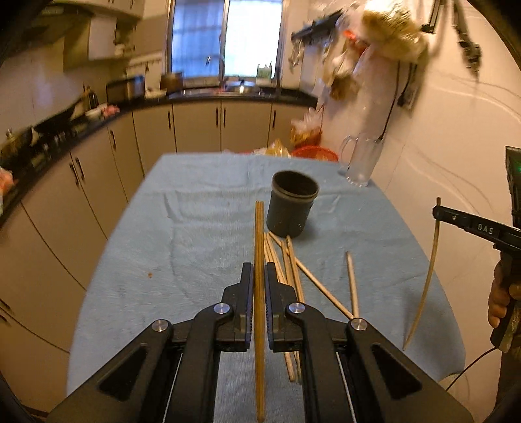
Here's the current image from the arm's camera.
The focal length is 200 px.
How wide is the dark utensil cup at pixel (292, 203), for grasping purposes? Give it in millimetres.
Somewhere near 71 mm.

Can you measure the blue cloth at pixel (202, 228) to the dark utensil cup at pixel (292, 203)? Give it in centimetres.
Roughly 17.3 cm in a straight line.

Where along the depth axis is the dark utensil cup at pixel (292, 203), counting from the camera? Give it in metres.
Maybe 0.315 m.

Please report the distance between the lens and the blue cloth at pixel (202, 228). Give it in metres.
0.367 m from the camera.

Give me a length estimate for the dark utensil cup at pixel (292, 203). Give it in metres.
Probably 0.118 m.

